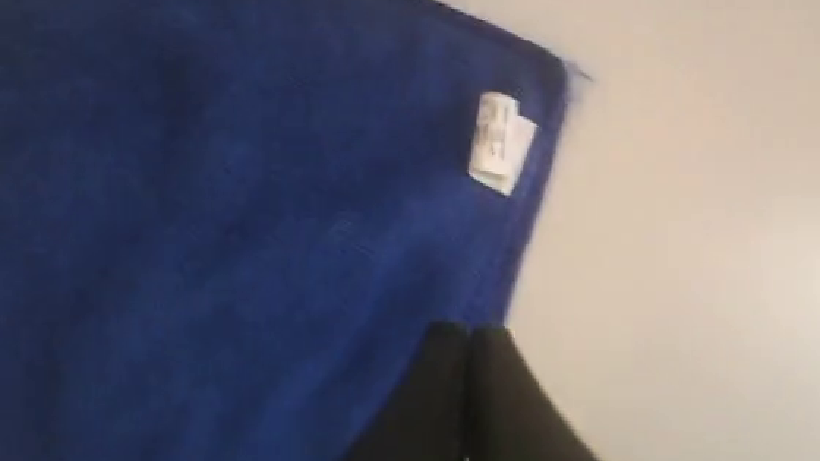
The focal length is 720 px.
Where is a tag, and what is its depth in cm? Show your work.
Pixel: (500, 142)
Edges: (487, 185), (513, 98)
Size in the image = sqrt((513 - 487)**2 + (185 - 98)**2) = 91 px
Actual size ~ 3.0 cm
Distance from the camera = focal length * actual size / size in the image = 720 * 3.0 / 91 = 23.7 cm
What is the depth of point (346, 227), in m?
0.213
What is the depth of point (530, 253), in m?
0.228
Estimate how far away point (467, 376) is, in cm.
9.7
